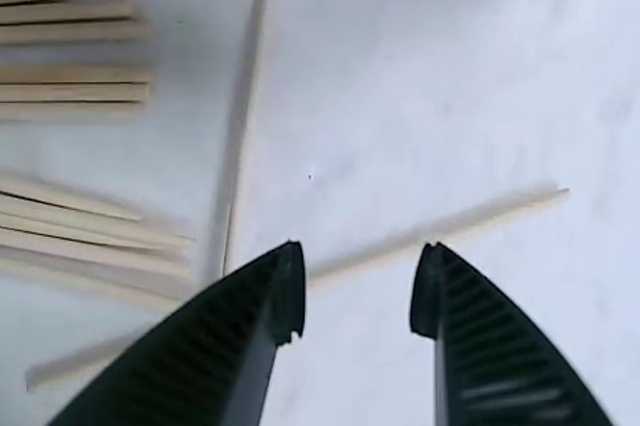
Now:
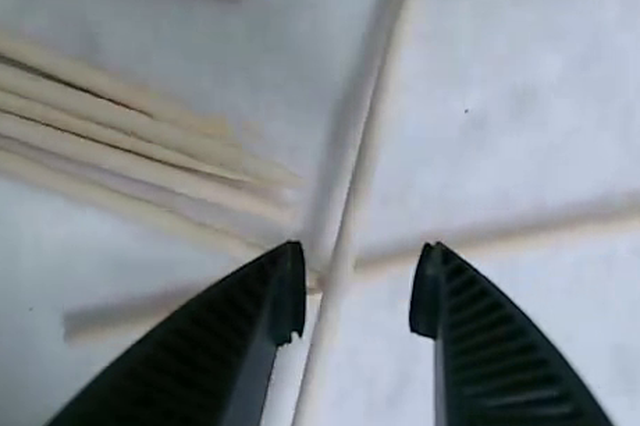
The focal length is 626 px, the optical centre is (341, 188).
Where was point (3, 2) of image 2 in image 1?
out of view
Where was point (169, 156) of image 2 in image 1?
[94, 239]
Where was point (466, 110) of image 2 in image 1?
[310, 176]
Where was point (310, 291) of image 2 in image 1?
hidden
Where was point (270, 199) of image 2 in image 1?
[173, 260]
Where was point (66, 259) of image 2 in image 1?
[24, 327]
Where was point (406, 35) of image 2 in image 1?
[256, 131]
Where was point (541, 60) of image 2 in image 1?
[354, 136]
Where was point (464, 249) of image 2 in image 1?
[323, 278]
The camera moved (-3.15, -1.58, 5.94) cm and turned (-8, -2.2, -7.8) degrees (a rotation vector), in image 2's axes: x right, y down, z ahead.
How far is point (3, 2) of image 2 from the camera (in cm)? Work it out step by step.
Match in image 1: out of view, so can't triangulate
Estimated depth ≈ 14.5 cm
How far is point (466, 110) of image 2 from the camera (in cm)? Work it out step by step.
Match in image 1: (310, 176)
Lens distortion: small
Without the rotation = (310, 176) rotated by (8, 2.2, 7.8) degrees = (342, 86)
Disparity in x = 342 - 466 = -124 px
Pixels from centre = 342 - 341 = 1 px
Depth = (focal length · move right - pixels from centre · move ahead) / disparity = (626 · (-3.15) - 1 · 5.94) / (-124) = (-1971.9 - 5.94) / (-124) = -1977.84 / (-124) = 16.0 cm
